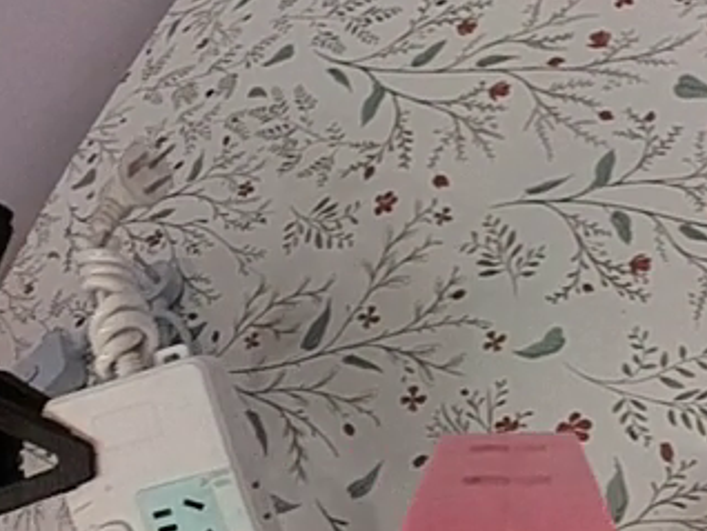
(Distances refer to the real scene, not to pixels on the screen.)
Question: how far the spot at (528, 456) from the spot at (679, 292)
Answer: 32.0 cm

Question: how far the spot at (136, 467) from the spot at (521, 498)
Answer: 24.4 cm

Question: how far the spot at (663, 107) from the spot at (492, 198)
Answer: 11.6 cm

Question: I'd like the distance from the camera to the spot at (492, 198).
Answer: 44.5 cm

Question: Pick the nearer of the spot at (136, 467) and the spot at (679, 292).
Answer: the spot at (136, 467)

Question: From this vantage point, how far off is the spot at (521, 498)?
Answer: 6.9 cm

Question: Of the spot at (528, 456) and the spot at (663, 107), which has the smaller depth?
Answer: the spot at (528, 456)

